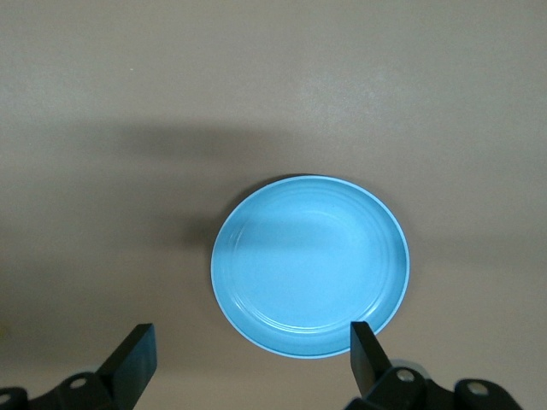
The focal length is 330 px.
distance from fingertips to the blue plate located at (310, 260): 188 millimeters
